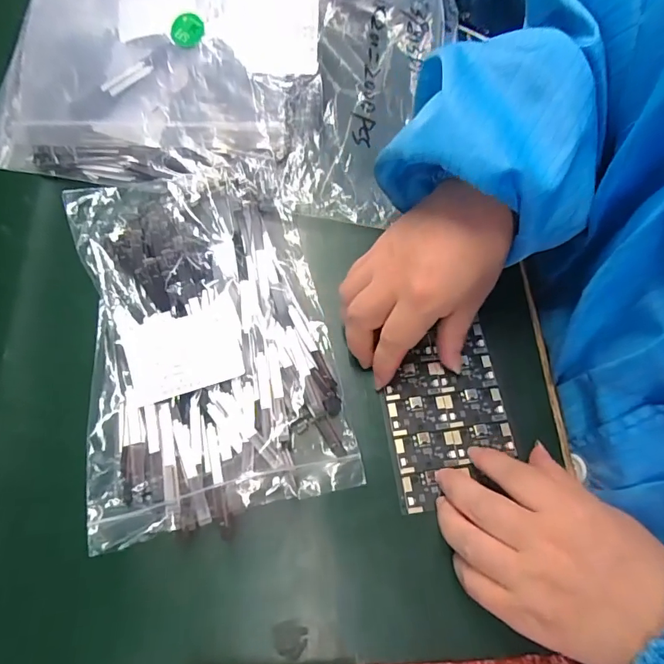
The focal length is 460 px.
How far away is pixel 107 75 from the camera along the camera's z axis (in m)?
0.35

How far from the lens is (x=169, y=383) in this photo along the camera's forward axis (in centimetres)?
28.9

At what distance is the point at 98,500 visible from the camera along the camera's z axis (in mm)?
256

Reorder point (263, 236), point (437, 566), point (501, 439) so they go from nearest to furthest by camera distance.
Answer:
point (437, 566), point (501, 439), point (263, 236)

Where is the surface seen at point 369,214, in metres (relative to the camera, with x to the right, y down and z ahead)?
(0.027, -0.086, 0.337)

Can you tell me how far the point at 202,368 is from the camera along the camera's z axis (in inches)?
11.53

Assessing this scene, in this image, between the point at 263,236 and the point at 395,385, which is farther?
the point at 263,236

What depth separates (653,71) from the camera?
0.21 metres

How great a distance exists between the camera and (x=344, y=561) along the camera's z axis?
0.26 metres

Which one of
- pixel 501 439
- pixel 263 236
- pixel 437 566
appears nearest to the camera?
pixel 437 566

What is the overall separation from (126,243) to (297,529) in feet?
0.72

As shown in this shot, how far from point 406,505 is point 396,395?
0.218ft

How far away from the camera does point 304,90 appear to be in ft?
1.10

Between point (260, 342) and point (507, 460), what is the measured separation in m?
0.16

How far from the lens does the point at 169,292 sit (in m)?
0.31

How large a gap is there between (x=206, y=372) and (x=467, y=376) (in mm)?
168

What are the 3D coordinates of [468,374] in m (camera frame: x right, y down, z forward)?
(0.089, 0.028, 0.299)

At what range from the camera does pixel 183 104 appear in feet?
1.11

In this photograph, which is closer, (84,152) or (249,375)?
(249,375)

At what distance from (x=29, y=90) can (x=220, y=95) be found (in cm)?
14.4

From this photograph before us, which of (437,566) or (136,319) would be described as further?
(136,319)

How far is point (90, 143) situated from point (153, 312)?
0.15m

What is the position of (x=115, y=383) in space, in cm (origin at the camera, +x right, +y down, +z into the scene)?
(-13.8, 3.3, 29.2)
